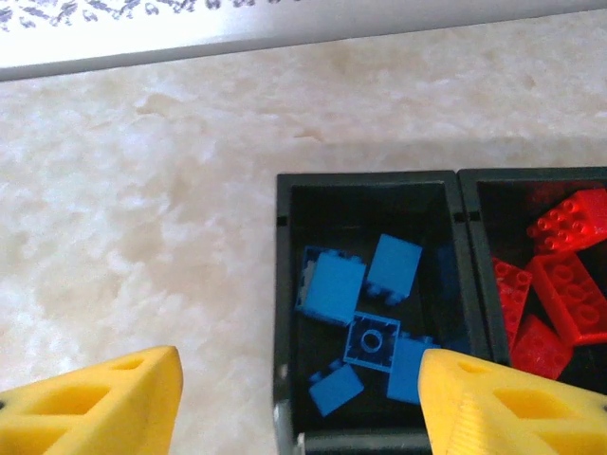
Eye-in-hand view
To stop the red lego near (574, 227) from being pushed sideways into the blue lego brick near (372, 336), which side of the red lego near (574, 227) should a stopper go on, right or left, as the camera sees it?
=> left
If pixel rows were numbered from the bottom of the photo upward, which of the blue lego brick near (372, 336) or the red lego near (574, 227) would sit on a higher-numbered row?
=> the red lego
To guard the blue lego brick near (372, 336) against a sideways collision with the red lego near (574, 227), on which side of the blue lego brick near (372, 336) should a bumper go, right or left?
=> right
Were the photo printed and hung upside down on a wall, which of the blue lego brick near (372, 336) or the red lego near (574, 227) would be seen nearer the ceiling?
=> the blue lego brick
